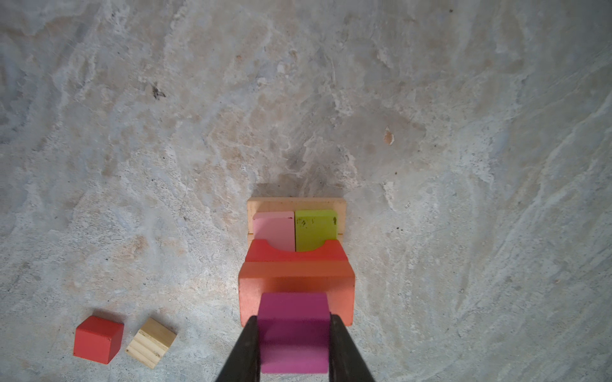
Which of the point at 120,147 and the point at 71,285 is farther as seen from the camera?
the point at 71,285

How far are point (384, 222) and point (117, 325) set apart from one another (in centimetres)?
25.7

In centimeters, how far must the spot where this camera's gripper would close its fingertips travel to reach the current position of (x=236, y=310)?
12.4

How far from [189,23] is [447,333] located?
0.325 m

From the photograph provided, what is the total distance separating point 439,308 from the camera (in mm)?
200

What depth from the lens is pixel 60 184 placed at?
0.562ft

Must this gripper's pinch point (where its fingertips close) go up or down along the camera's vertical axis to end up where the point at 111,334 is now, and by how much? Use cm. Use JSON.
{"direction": "down", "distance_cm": 5.6}

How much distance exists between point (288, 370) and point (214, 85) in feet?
0.560

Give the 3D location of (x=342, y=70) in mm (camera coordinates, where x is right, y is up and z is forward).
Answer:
(34, 92, 155)

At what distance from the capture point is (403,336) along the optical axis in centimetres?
20.6

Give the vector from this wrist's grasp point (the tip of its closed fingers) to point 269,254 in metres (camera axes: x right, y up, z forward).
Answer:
(-0.014, 0.023, 0.036)

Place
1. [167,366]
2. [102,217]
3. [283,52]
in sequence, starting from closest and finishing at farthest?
[283,52] → [102,217] → [167,366]

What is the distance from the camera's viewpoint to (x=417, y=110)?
16.1cm

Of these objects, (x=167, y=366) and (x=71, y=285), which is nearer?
(x=71, y=285)

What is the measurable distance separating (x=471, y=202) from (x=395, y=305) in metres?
0.106

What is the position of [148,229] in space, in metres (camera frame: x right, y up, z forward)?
(-0.124, -0.018, 0.180)

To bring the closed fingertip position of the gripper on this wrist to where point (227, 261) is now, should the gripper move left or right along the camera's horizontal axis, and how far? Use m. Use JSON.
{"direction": "left", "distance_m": 0.058}

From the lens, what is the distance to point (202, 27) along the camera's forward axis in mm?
148

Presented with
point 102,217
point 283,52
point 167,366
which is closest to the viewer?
point 283,52

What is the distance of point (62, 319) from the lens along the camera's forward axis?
0.656 feet

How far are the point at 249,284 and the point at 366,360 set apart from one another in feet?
0.578

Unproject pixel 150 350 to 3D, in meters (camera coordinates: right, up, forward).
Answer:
(-0.129, -0.121, 0.192)

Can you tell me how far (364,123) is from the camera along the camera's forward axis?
0.163 metres

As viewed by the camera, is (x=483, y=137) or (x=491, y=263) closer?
(x=483, y=137)

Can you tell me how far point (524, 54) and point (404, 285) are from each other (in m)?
0.185

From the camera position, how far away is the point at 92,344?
7.42 inches

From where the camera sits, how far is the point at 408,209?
17.8 centimetres
